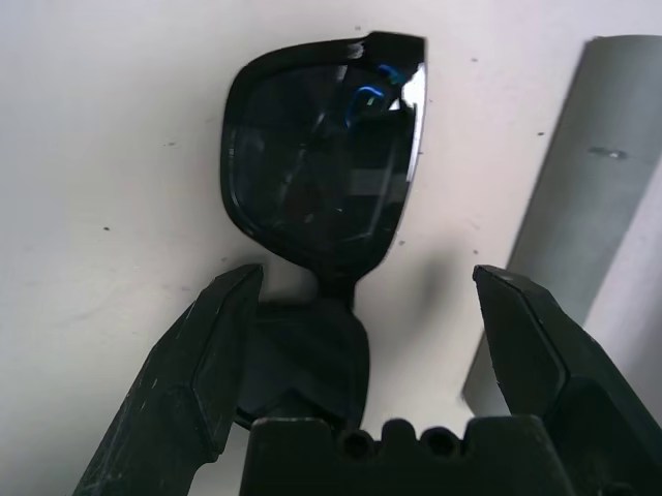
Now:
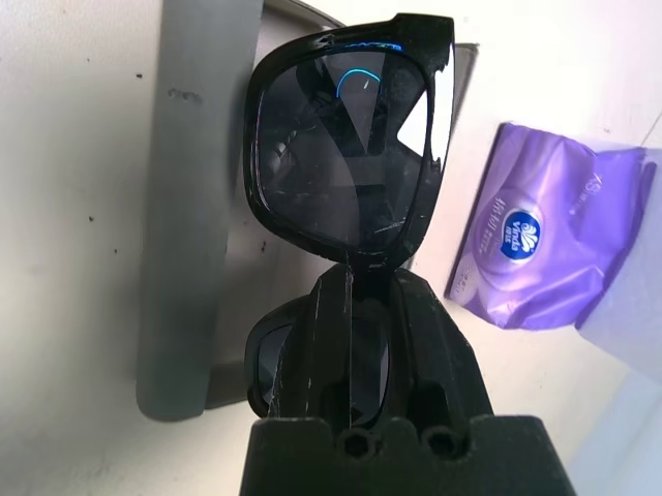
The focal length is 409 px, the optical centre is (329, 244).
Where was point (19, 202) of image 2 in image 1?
[437, 235]
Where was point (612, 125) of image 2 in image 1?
out of view
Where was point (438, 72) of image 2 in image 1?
moved
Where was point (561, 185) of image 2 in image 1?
out of view
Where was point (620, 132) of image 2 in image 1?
out of view
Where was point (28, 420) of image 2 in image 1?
[386, 408]
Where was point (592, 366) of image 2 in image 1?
out of view
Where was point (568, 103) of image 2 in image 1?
out of view
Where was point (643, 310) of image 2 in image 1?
out of view
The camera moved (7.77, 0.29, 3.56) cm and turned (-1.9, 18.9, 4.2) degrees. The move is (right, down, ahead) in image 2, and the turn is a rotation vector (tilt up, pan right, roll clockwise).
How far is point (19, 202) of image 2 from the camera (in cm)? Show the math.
Same point in image 1: (437, 235)
Lens distortion: too large to triangulate
Depth by eye ≈ 11.5 cm
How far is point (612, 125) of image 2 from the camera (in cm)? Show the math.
Same point in image 1: out of view, so can't triangulate
Depth by eye ≈ 31.8 cm
